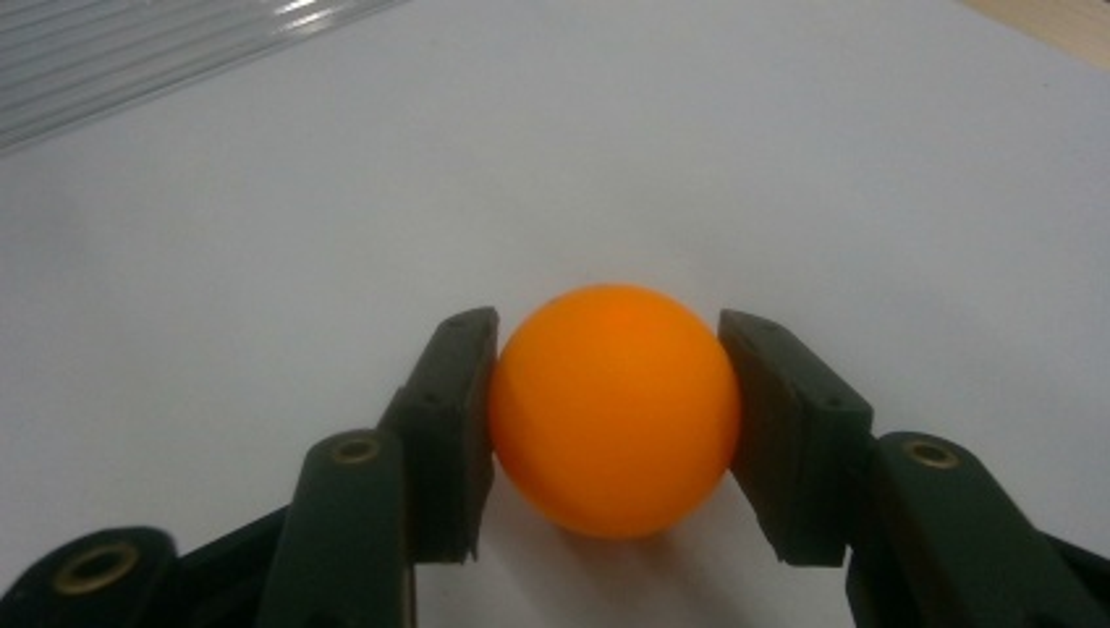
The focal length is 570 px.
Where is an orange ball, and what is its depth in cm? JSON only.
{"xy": [613, 388], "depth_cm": 7.0}
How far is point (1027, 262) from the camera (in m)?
0.15
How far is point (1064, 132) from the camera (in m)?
0.17
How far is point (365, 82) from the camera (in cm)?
18.0
